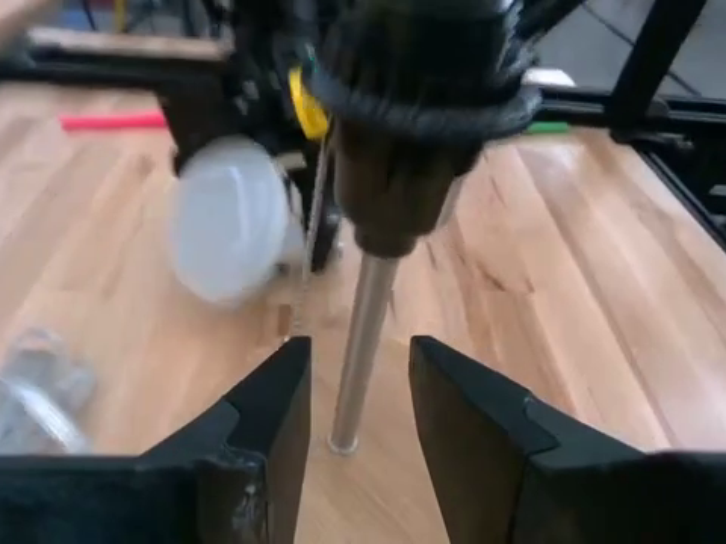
[request] Need depth of pixel x=610, y=290 from the camera.
[reply] 39.6 centimetres
[request] Is pixel x=38, y=114 nearer to the camera than pixel x=256, y=227, or the other way round?
[reply] Pixel x=256, y=227
[request] Need depth of pixel x=82, y=183 from the camera.
[reply] 39.8 centimetres
[request] I'd like the distance from the camera to pixel x=6, y=201.
[reply] 36.7 centimetres
[request] If you stretched a string from pixel x=6, y=201 straight to pixel x=82, y=183, how long would it be?
[reply] 5.9 centimetres
[request] Judging from the image, how far is pixel x=38, y=114 from pixel x=256, y=227?
[reply] 36.6 centimetres
[request] What's the camera's distance to pixel x=657, y=189?
[reply] 52.7 centimetres
[request] how far away is pixel x=195, y=179 from the camera in this shot
[reply] 27.8 centimetres
